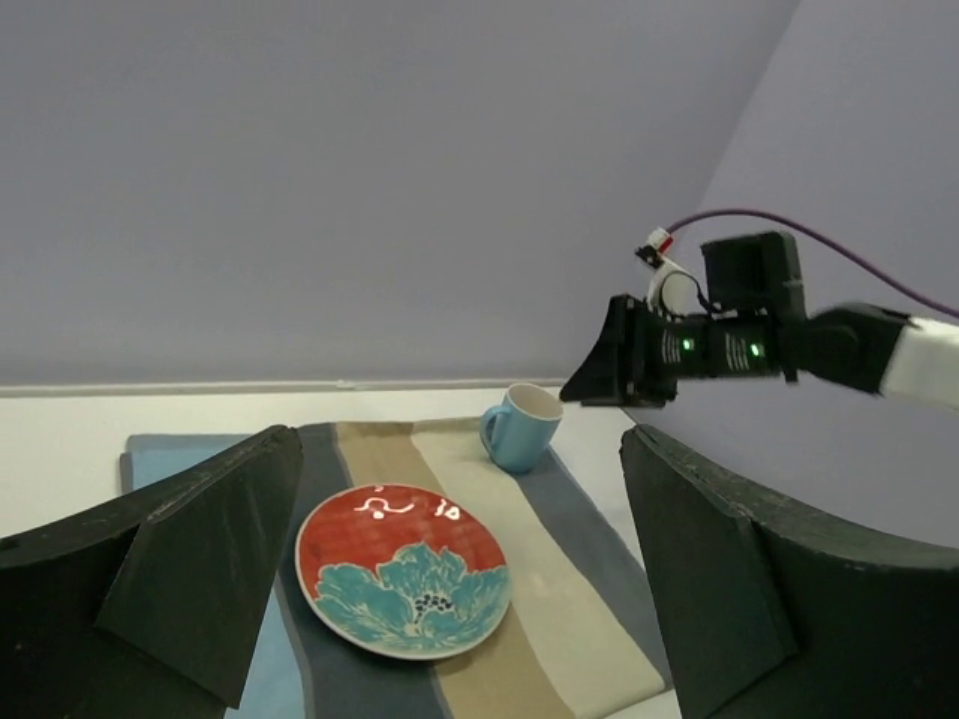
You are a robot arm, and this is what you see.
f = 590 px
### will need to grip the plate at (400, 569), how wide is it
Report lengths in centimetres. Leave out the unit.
21.2

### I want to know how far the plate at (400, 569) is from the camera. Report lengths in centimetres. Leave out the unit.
58.7

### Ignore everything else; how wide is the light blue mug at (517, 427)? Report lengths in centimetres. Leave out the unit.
9.1

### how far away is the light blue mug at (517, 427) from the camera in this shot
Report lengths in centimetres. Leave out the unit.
76.0

